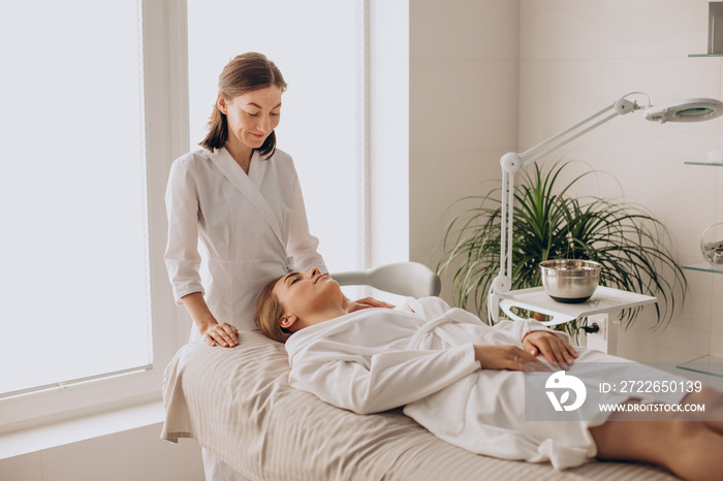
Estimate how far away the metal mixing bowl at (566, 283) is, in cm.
249.8
